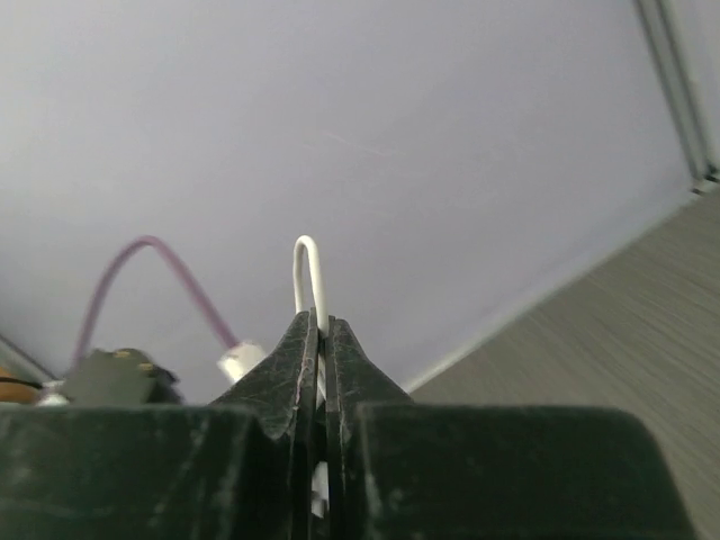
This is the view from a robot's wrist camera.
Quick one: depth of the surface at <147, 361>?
Approx. 29cm.

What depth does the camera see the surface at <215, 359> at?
Approx. 78cm.

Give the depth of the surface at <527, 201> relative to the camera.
Approx. 78cm.

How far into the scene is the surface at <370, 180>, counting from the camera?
Approx. 71cm.

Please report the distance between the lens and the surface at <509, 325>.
Approx. 76cm.

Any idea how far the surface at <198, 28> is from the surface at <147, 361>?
Approx. 46cm.

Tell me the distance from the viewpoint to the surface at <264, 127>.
Approx. 65cm.

